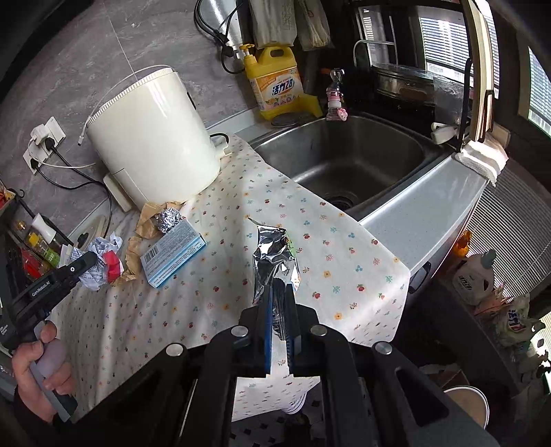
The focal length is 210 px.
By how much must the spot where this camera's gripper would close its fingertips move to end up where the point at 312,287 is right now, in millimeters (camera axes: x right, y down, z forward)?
(37, 17, 83)

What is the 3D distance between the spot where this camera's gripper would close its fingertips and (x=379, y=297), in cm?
12.3

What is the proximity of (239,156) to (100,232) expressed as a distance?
17.16 inches

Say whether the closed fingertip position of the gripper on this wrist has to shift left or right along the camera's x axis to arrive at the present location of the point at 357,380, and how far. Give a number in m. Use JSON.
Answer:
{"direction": "right", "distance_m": 0.022}

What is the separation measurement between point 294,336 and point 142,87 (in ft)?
1.210

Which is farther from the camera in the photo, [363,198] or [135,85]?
[363,198]

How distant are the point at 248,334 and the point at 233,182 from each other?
0.317 meters

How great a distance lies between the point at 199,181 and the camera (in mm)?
374

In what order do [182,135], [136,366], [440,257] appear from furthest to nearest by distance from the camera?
[440,257] > [182,135] > [136,366]

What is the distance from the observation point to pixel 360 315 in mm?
186

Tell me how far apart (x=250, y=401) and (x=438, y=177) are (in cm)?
42.4

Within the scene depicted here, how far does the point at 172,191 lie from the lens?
355mm

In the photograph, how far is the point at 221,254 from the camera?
0.924 feet

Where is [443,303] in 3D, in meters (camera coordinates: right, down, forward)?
(0.708, 0.285, 0.647)

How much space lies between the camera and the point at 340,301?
19.6 cm

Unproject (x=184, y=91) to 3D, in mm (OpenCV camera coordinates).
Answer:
(-167, -264, 295)

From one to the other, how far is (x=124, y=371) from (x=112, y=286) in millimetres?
166

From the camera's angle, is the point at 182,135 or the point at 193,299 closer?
the point at 193,299

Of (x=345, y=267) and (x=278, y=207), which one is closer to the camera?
(x=345, y=267)

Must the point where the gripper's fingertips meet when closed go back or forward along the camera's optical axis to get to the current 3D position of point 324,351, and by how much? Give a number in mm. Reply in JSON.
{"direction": "back", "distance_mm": 67}

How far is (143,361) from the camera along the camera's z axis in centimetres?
20.3

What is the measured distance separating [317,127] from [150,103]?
1.338ft

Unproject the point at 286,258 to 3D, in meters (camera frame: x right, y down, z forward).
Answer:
(0.008, 0.018, 0.163)

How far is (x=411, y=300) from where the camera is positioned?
60.8cm

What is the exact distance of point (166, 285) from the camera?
0.274 metres

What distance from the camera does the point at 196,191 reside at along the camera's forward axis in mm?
381

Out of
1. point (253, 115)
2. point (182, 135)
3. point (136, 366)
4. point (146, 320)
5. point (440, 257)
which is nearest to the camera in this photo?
point (136, 366)
